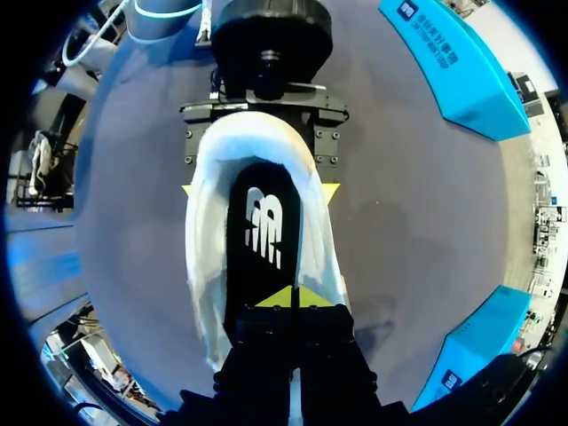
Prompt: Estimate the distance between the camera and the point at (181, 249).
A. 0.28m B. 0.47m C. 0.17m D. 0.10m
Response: C. 0.17m

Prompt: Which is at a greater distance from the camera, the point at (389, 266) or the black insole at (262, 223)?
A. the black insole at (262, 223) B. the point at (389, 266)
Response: B. the point at (389, 266)

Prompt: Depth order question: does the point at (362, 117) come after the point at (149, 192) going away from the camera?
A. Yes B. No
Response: A. Yes

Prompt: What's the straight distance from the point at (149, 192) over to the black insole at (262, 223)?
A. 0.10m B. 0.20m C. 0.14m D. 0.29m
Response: C. 0.14m

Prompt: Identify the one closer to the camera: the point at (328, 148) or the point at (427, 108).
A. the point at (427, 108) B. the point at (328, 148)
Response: B. the point at (328, 148)

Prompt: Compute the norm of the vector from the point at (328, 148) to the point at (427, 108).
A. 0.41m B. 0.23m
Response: B. 0.23m

